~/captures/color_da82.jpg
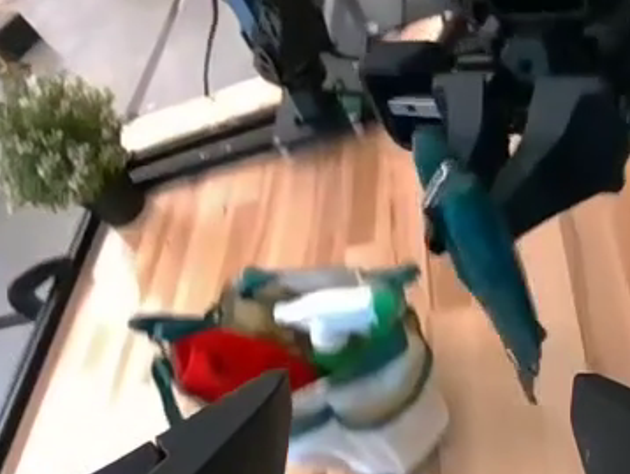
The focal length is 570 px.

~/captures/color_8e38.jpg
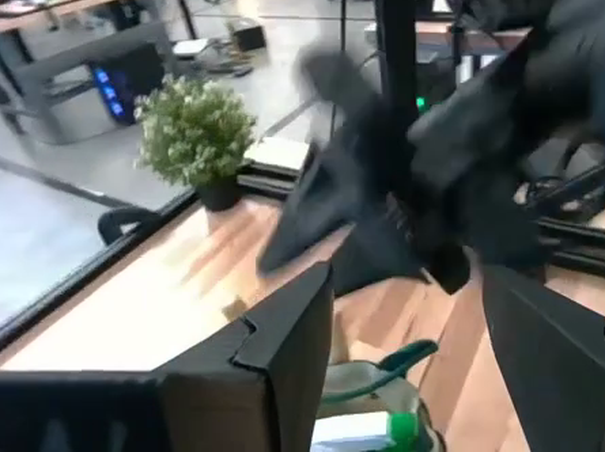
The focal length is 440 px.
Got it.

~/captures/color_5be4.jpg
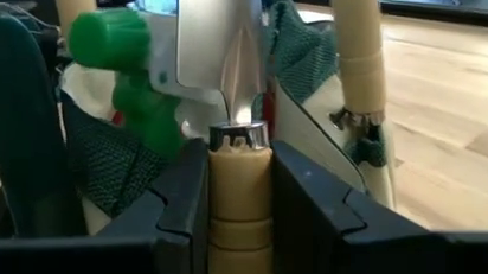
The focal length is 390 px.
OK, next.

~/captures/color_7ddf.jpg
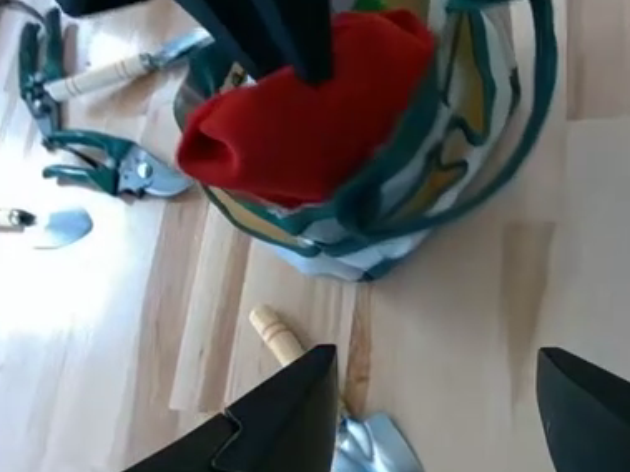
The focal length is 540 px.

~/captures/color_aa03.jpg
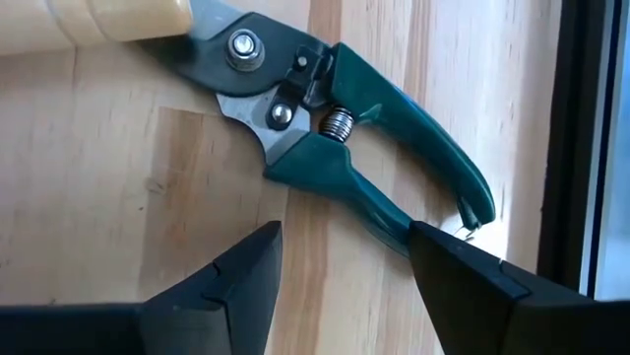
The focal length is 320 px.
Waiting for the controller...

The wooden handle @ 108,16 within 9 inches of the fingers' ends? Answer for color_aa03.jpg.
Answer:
Yes.
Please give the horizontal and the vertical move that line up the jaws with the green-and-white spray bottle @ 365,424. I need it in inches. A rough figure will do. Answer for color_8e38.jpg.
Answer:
Left 0 inches; down 6 inches.
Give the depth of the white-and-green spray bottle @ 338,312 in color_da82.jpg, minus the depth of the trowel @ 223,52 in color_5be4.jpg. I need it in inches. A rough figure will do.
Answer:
11 inches.
